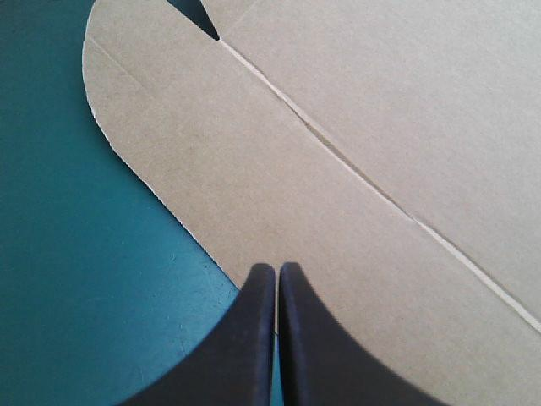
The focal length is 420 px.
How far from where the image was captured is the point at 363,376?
2.64 inches

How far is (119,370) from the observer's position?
0.230 meters

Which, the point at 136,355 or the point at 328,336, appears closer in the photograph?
the point at 328,336

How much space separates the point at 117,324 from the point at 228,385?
0.648 feet

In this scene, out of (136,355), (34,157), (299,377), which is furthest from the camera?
(34,157)

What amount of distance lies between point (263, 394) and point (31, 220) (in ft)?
0.803

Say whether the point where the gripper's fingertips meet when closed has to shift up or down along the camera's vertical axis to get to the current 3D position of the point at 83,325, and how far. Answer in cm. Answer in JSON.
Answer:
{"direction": "down", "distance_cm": 4.8}

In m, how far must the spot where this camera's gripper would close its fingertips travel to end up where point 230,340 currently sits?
0.044

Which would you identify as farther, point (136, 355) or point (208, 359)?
point (136, 355)

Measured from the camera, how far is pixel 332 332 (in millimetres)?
83

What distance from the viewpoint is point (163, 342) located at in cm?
23.6

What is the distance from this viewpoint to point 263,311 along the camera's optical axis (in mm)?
91

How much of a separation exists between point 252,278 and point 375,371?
44mm

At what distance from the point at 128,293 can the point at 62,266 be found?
44 mm

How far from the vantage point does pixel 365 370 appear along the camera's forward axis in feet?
0.226

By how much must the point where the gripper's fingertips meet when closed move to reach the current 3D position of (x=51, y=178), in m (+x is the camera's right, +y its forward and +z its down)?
(-0.142, 0.148, -0.035)

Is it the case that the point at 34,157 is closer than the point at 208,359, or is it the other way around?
the point at 208,359

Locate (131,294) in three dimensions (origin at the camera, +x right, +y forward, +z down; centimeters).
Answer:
(-8.0, 24.4, 6.5)

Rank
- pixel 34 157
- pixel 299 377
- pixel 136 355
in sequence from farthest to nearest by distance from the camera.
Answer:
pixel 34 157 > pixel 136 355 > pixel 299 377

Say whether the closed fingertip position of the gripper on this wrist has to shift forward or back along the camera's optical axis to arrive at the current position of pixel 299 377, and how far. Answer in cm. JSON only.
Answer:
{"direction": "back", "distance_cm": 5.5}

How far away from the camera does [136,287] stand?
246 millimetres

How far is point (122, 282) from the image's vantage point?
0.810 ft

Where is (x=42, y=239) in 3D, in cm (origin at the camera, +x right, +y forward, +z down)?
(-13.7, 25.5, 3.4)

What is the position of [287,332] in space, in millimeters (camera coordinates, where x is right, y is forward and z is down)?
(4, 89, 32)

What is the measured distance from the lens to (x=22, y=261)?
0.249 m

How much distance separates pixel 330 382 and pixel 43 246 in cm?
23.8

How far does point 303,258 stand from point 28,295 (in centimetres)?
16.0
